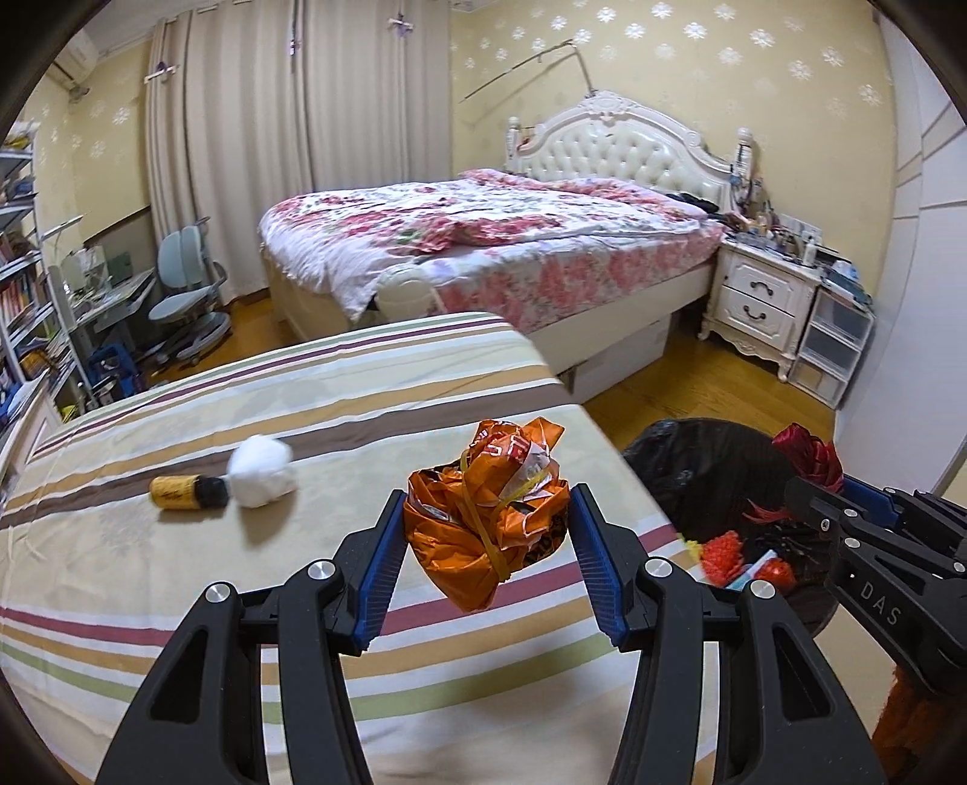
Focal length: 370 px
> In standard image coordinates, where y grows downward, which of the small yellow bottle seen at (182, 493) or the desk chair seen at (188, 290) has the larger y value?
the small yellow bottle
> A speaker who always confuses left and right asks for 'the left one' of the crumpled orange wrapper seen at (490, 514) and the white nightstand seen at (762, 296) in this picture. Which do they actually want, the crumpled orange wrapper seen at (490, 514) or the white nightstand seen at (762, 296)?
the white nightstand
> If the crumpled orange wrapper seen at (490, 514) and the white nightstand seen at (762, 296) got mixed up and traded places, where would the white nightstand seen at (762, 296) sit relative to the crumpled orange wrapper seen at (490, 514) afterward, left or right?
left
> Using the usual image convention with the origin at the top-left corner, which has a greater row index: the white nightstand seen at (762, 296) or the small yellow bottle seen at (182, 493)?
the small yellow bottle
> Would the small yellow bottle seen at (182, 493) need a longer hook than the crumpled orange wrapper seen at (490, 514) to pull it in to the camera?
yes
